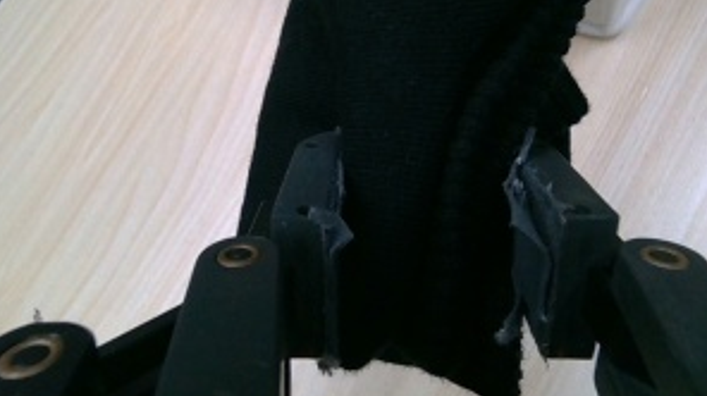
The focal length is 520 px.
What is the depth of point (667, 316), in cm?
6.0
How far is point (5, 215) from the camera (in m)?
0.34
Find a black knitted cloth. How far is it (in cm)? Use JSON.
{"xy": [435, 10], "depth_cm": 8.5}
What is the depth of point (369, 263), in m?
0.09
